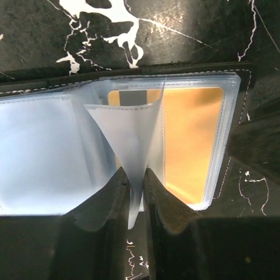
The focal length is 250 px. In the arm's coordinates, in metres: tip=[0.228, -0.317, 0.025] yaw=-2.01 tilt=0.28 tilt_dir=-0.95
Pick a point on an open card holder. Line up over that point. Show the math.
Open card holder: pixel (13, 145)
Spot straight below the gripper: (134, 172)
Offset right in the image ≈ -0.063 m
Offset up in the image ≈ 0.026 m
Image right, in the arm's axes = (cos(yaw), sin(yaw)) = (cos(-2.01), sin(-2.01)) = (-0.425, -0.905)
Image up, in the arm's axes = (-sin(yaw), cos(yaw)) = (0.905, -0.425)
Move = offset right * image right + offset up * image up = -0.063 * (-0.425, -0.905) + 0.026 * (0.905, -0.425) = (0.050, 0.046) m
Target = tip + move = (0.228, -0.317) + (0.050, 0.046) = (0.278, -0.271) m
Distance to move = sqrt(0.050^2 + 0.046^2) = 0.068 m
Lined up before moving (within 0.02 m)? 0.068 >= 0.02, so no
